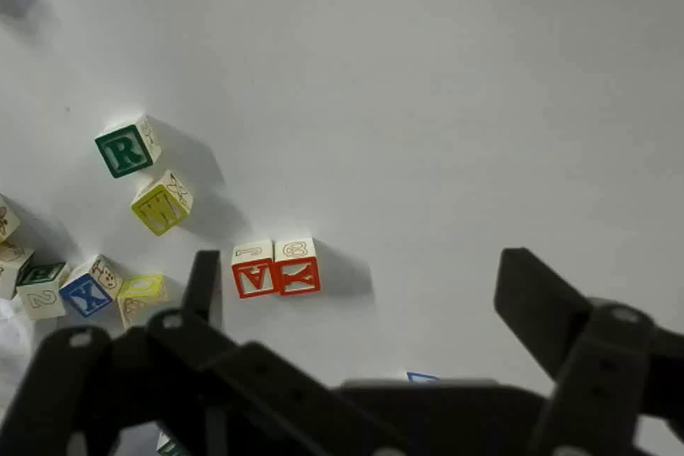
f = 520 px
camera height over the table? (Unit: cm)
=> 35.5 centimeters.
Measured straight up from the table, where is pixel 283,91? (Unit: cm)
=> 0.0 centimeters.
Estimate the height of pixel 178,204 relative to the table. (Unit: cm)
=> 2.7 centimeters.
